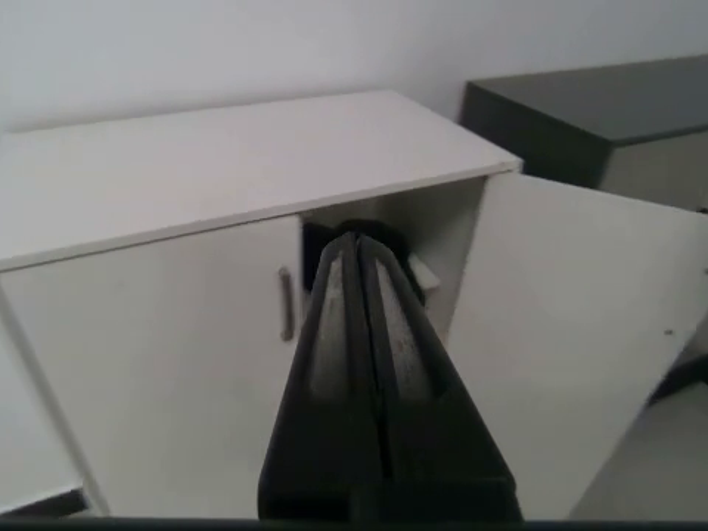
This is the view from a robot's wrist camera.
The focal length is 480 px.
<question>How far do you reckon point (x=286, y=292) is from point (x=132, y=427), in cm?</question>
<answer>approximately 17.2 centimeters</answer>
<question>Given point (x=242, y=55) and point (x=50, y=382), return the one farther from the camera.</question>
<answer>point (x=242, y=55)</answer>
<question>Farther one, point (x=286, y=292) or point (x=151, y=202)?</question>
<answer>point (x=286, y=292)</answer>
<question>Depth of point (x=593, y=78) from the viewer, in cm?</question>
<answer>approximately 72.6 centimeters</answer>
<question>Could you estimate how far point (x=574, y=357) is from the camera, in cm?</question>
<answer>approximately 54.1 centimeters</answer>
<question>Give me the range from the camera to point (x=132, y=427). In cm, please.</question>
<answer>approximately 38.4 centimeters</answer>
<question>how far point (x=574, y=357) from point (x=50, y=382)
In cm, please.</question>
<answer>approximately 50.4 centimeters</answer>
